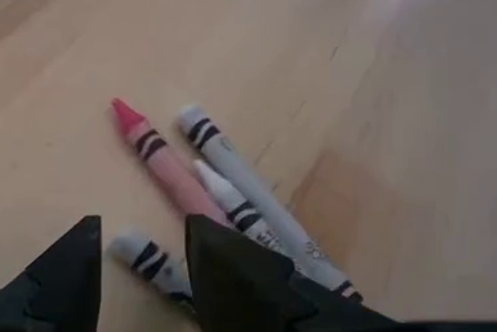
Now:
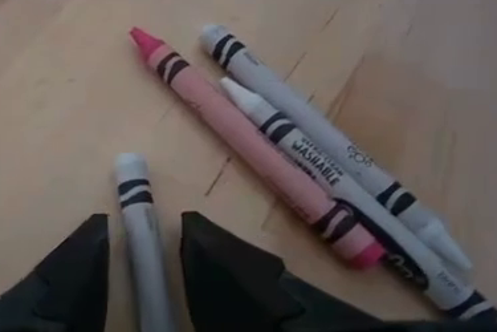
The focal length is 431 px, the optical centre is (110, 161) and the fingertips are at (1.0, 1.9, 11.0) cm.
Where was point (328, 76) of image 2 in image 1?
[291, 166]
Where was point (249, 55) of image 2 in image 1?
[223, 140]
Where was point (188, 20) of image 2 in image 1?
[168, 97]
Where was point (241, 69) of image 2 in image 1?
[215, 153]
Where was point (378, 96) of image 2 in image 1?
[335, 193]
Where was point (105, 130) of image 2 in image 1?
[79, 201]
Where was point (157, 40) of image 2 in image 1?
[138, 115]
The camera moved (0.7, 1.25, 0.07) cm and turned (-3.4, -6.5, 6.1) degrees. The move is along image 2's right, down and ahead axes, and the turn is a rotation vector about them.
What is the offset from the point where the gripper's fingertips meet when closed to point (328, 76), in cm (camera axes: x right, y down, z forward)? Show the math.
Match in image 1: (291, 166)
Lens distortion: small
With the camera's turn undone = (291, 166) rotated by (3.4, 6.5, -6.1) degrees = (350, 117)
Shift in y = 117 - 76 = 41 px
Pixels from centre = 117 - 161 = -44 px
Depth = (focal length × move down - pixels from centre × move ahead) / shift = (431 × 1.25 - (-44) × 0.07) / 41 = (538.75 - (-3.08)) / 41 = 541.83 / 41 = 13.2 cm
Right of the camera = (x - centre x) × depth / focal length = (328 - 110) × 13.2 / 431 = 6.7 cm
Down from the camera = (y - centre y) × depth / focal length = (76 - 161) × 13.2 / 431 = -2.6 cm
From the fingertips = (right, down, depth) - fingertips = (6.7, -2.6, 13.2) - (1.0, 1.9, 11.0) = (5.7, -4.5, 2.2) cm
Would the fingertips close on that exact spot? no
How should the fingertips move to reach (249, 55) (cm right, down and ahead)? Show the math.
Match in image 1: (223, 140)
Lens distortion: small
With the camera's turn undone = (223, 140) rotated by (3.4, 6.5, -6.1) degrees = (273, 98)
Shift in y = 98 - 55 = 43 px
Pixels from centre = 98 - 161 = -63 px
Depth = (focal length × move down - pixels from centre × move ahead) / shift = (431 × 1.25 - (-63) × 0.07) / 43 = (538.75 - (-4.41)) / 43 = 543.16 / 43 = 12.6 cm
Right of the camera = (x - centre x) × depth / focal length = (249 - 110) × 12.6 / 431 = 4.1 cm
Down from the camera = (y - centre y) × depth / focal length = (55 - 161) × 12.6 / 431 = -3.1 cm
From the fingertips = (right, down, depth) - fingertips = (4.1, -3.1, 12.6) - (1.0, 1.9, 11.0) = (3.1, -5.0, 1.6) cm
Would the fingertips close on that exact spot? no
